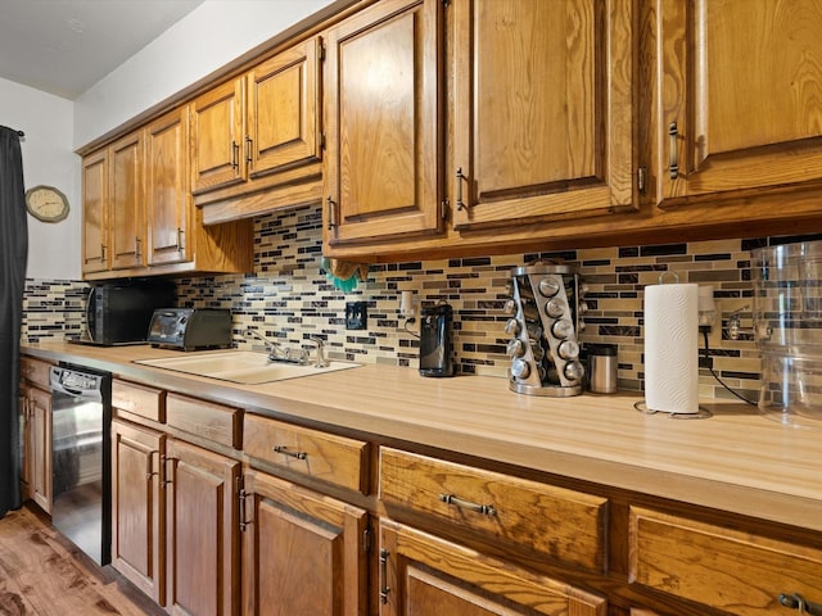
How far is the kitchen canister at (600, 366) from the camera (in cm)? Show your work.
Endpoints: (602, 343), (603, 394)
True size: about 13.6 cm
Size in the image = sqrt((603 - 602)^2 + (394 - 343)^2) = 51 px
Focal length: about 450 px
Distance = focal length * true size / size in the image = 450 * 13.6 / 51 = 120.0 cm
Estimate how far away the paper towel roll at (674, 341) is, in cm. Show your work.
Endpoints: (671, 283), (670, 413)
True size: about 27.4 cm
Size in the image = sqrt((671 - 670)^2 + (413 - 283)^2) = 130 px
Distance = focal length * true size / size in the image = 450 * 27.4 / 130 = 94.8 cm
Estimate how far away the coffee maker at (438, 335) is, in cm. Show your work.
Endpoints: (436, 303), (435, 377)
True size: about 24.5 cm
Size in the image = sqrt((436 - 435)^2 + (377 - 303)^2) = 74 px
Distance = focal length * true size / size in the image = 450 * 24.5 / 74 = 149.0 cm
